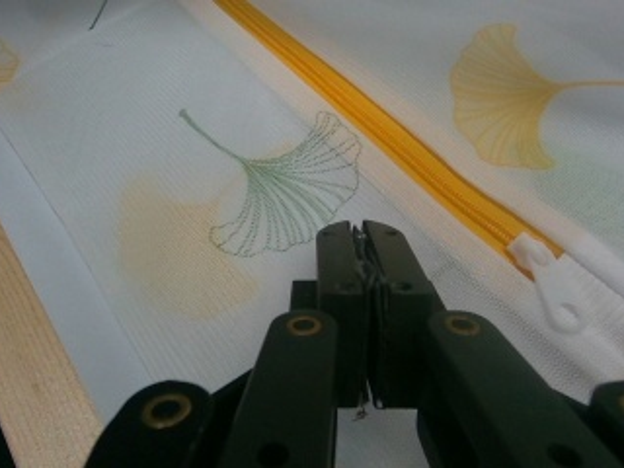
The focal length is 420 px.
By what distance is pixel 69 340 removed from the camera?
0.11 metres

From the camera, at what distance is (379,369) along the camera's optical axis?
0.07 m

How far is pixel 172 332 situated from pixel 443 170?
8.5 cm

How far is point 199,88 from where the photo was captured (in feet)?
0.46

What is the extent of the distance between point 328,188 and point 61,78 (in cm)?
10.7

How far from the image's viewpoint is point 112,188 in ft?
0.42

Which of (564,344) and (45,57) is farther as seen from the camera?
(45,57)

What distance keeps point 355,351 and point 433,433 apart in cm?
1.8

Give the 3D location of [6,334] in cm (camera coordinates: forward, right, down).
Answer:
(13.7, -9.8, 3.2)

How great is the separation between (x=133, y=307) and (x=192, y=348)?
0.02 m

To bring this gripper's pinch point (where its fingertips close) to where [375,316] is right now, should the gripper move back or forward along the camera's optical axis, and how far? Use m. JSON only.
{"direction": "back", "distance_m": 0.037}

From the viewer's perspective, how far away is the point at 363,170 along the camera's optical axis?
0.400ft

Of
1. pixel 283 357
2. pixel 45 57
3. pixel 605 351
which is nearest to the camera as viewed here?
pixel 283 357

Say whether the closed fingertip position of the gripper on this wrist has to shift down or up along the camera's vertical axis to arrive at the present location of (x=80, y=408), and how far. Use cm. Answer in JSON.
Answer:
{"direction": "down", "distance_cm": 4.3}

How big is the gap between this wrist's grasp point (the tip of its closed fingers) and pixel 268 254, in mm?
23

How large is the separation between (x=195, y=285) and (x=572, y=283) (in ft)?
0.31

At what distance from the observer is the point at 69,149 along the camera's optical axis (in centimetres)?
13.8

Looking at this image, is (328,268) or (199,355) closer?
(328,268)

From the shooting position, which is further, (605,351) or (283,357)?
(605,351)

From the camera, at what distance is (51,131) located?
0.14 meters

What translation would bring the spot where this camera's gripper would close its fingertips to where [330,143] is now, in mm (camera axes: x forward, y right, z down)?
(15, -6, -36)

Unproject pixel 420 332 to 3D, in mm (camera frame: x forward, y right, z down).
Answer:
(71, 18, 17)

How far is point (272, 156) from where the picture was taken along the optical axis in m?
0.13

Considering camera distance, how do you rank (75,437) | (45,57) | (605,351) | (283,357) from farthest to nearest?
(45,57) > (75,437) > (605,351) > (283,357)

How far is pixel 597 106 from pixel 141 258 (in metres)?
0.14

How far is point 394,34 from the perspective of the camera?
14.2cm

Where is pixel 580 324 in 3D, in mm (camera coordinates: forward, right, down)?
(96, 62, 21)
